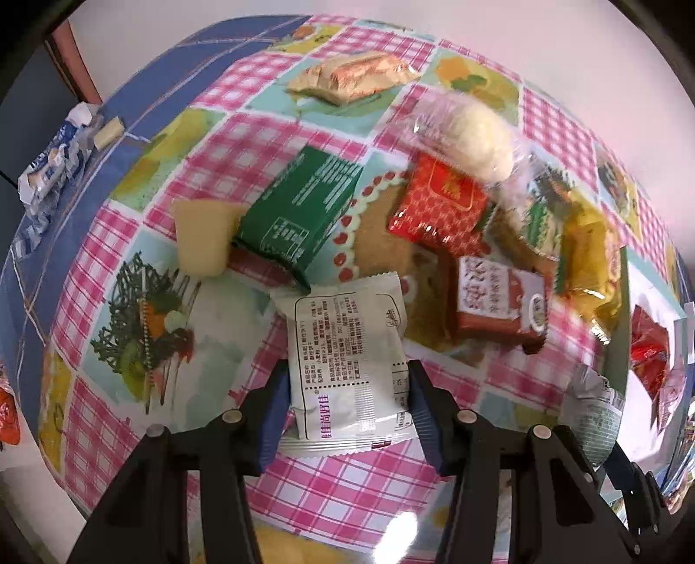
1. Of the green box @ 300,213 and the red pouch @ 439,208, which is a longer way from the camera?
The red pouch
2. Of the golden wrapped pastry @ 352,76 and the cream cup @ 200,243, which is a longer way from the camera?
The golden wrapped pastry
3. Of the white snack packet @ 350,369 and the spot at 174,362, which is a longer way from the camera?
The spot at 174,362
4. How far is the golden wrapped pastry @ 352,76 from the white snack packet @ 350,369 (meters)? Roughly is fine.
Approx. 0.20m
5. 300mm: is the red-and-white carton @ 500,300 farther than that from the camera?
No
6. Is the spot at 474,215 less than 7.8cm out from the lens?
No
